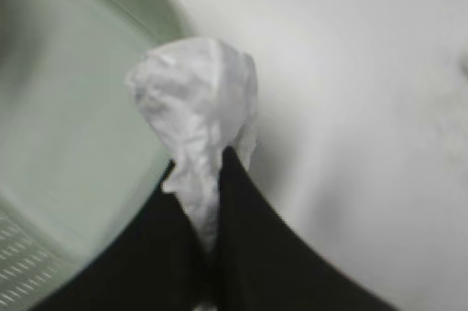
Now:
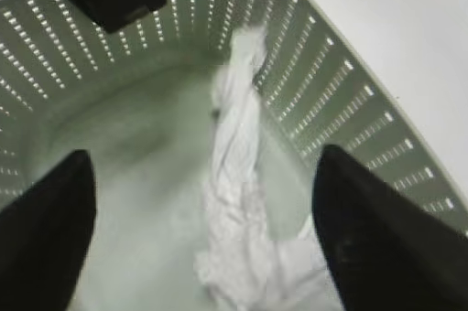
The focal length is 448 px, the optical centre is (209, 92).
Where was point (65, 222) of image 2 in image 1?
on the gripper
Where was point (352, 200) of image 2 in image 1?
on the gripper
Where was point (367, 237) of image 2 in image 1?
on the gripper
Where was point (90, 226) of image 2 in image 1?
on the gripper
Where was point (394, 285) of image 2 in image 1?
on the gripper
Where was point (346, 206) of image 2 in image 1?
on the gripper
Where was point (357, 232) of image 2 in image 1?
on the gripper
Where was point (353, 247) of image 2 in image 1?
on the gripper
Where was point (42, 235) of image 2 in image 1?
on the gripper
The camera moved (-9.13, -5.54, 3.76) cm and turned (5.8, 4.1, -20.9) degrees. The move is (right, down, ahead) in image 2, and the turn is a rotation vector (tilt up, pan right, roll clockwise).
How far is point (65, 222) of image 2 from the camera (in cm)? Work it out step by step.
In image 1: it moves with the camera, so can't triangulate
Depth by eye ≈ 8.5 cm
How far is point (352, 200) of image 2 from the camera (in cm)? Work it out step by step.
In image 1: it moves with the camera, so can't triangulate
Depth by eye ≈ 9.0 cm
